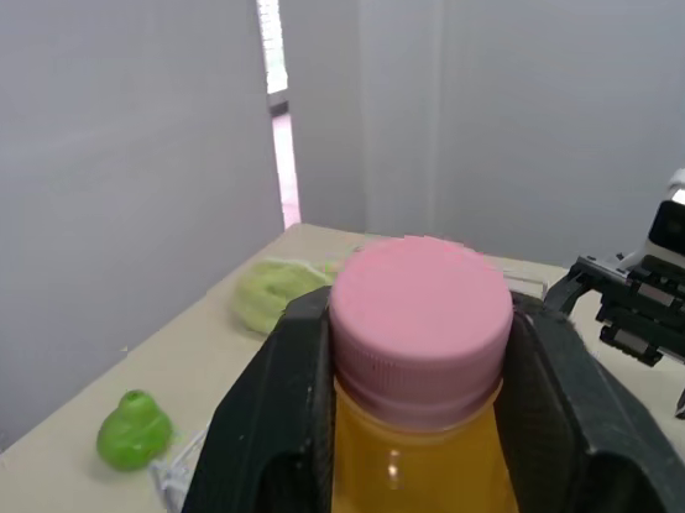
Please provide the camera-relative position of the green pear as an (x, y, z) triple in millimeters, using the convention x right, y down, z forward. (-227, 176, 467)
